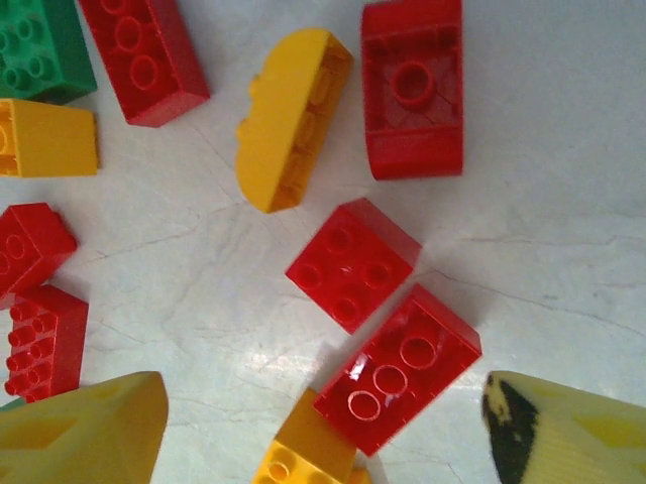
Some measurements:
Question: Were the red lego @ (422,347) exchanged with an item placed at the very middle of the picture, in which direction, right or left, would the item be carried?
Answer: right

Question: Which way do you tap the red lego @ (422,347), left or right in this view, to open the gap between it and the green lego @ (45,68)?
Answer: right

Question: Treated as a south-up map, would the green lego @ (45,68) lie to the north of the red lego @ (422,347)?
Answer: no

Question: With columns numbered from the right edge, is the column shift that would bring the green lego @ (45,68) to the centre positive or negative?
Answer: negative

